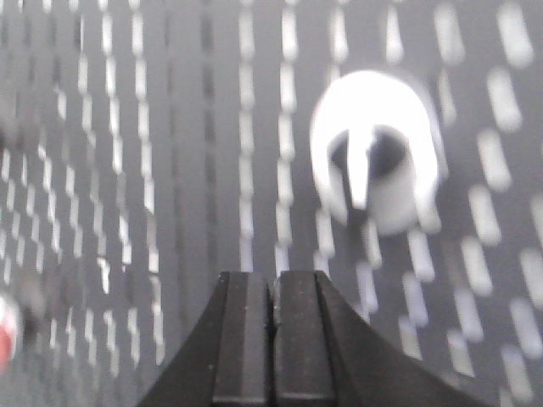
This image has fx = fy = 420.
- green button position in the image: no green button in view
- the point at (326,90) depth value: 14.7 cm
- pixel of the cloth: not in frame
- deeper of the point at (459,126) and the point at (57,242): the point at (57,242)
